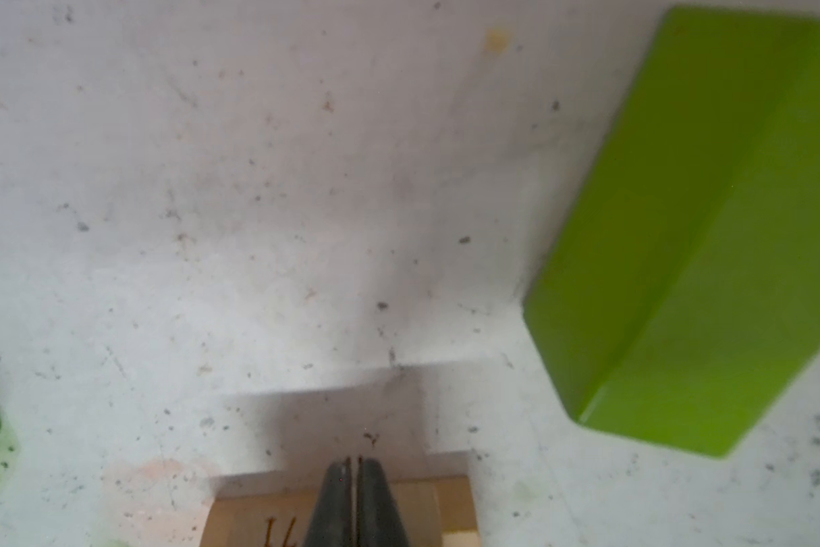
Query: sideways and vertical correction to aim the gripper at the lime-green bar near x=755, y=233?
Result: right 2.1 in, then up 2.4 in
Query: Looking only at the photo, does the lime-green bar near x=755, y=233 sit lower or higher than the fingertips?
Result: higher
